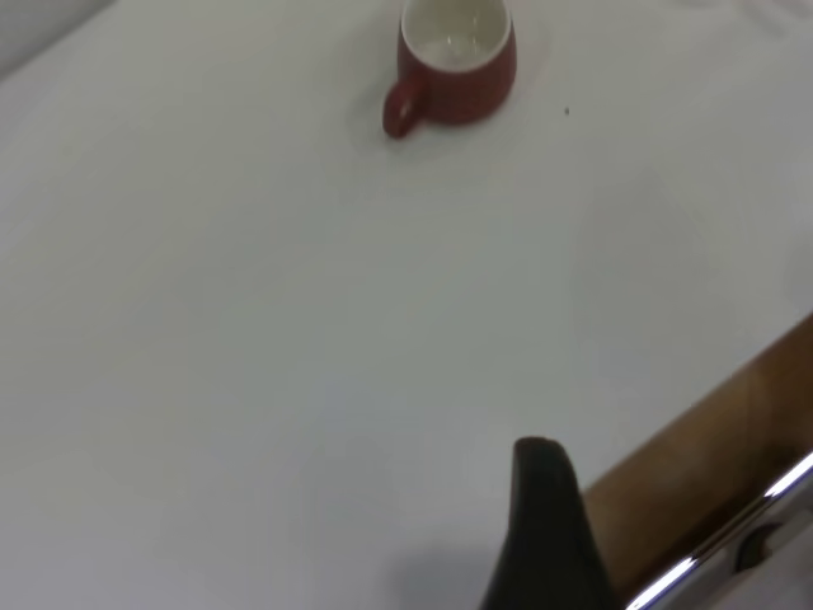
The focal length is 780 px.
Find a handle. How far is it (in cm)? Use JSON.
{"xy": [408, 98], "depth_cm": 56.8}
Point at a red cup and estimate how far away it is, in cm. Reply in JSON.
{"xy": [455, 43], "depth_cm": 63.2}
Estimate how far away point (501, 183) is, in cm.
62.1
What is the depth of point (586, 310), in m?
0.594
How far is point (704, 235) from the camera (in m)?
0.601
